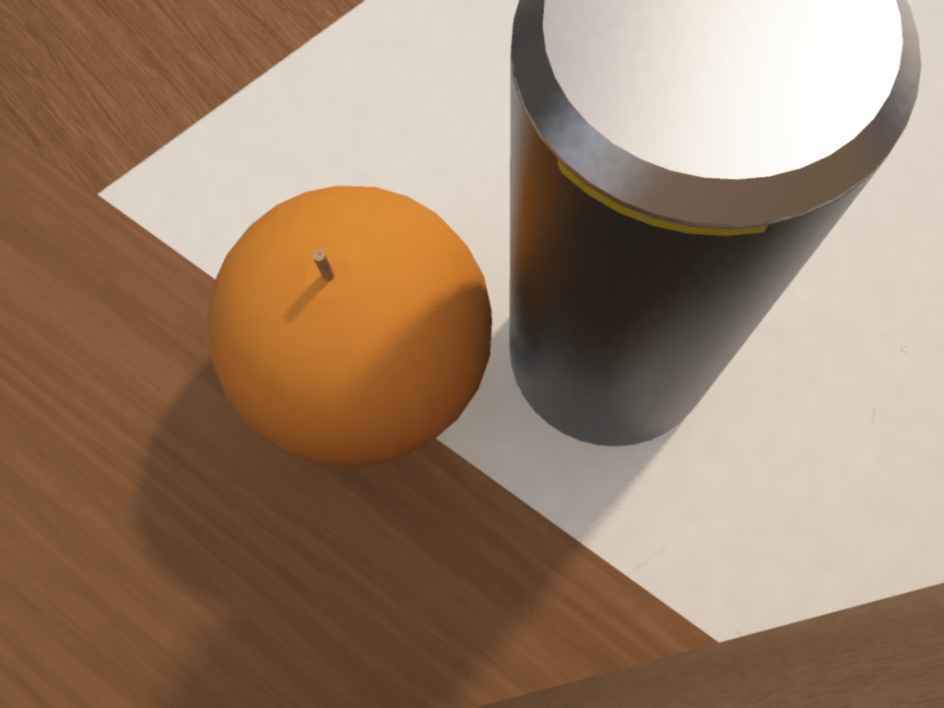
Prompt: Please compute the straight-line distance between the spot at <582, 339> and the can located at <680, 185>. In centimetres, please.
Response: approx. 5.7 cm

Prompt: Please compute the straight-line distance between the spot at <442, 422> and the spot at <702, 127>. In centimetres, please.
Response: approx. 10.7 cm

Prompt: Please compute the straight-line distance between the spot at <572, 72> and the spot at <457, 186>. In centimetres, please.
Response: approx. 14.8 cm

